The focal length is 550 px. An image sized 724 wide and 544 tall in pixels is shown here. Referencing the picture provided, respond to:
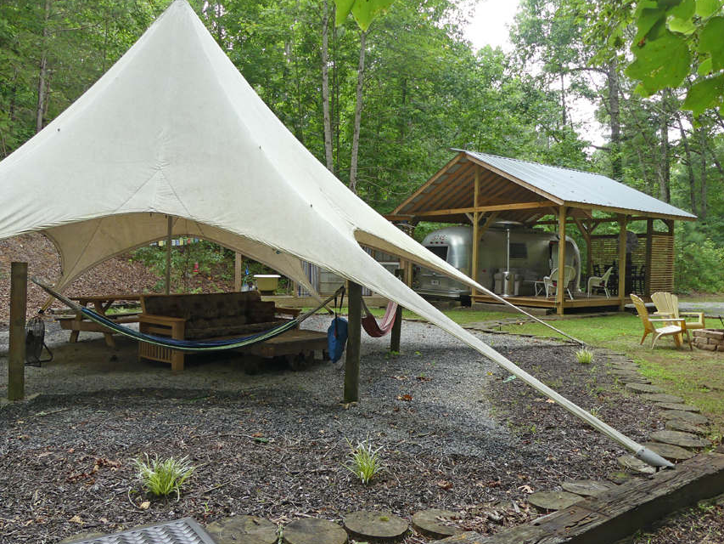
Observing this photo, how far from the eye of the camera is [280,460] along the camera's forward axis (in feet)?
10.4

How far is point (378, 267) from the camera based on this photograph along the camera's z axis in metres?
4.12

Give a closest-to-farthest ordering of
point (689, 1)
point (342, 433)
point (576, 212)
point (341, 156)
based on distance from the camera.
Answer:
point (689, 1) < point (342, 433) < point (576, 212) < point (341, 156)

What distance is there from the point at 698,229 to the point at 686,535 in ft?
87.0

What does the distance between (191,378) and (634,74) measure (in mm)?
4696

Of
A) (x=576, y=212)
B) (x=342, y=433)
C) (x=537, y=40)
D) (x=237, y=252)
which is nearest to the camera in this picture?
(x=342, y=433)

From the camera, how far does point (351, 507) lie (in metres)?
2.65

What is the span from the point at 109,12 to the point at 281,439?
14.4m

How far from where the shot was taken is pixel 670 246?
15007mm

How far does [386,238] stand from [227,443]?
270 centimetres

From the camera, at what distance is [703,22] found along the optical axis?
199 centimetres

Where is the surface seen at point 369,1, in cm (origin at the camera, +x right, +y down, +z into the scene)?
(2, -87, 177)

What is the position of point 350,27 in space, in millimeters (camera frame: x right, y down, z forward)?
(-316, -6458, 14630)

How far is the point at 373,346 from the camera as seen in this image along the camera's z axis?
763 cm

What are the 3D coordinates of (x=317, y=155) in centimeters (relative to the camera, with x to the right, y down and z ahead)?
(-138, -358, 1693)

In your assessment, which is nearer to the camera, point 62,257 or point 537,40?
point 62,257

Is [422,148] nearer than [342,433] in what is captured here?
No

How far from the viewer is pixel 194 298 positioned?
655cm

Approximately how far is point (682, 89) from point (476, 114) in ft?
42.9

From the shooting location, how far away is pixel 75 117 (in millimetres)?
5063

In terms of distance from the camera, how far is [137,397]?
4.52 metres

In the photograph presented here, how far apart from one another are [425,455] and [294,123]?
600 inches

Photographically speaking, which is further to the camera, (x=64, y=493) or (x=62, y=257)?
(x=62, y=257)
